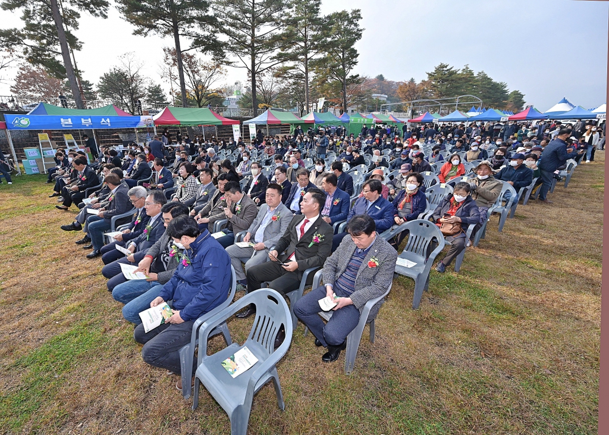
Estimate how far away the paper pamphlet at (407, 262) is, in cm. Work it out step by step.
Edge pixels: (397, 258), (416, 264)
True span ~ 27.6 cm
Span in the image = sqrt((416 - 397)**2 + (264 - 258)**2) = 20 px
Focal length ~ 270 px
Distance from the camera = focal length * true span / span in the image = 270 * 27.6 / 20 = 372.6 cm
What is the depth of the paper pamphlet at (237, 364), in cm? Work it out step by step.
Edge pixels: (227, 371), (252, 353)
True span ~ 26.3 cm
Span in the image = sqrt((252 - 227)**2 + (371 - 353)**2) = 31 px
Distance from the camera = focal length * true span / span in the image = 270 * 26.3 / 31 = 229.1 cm
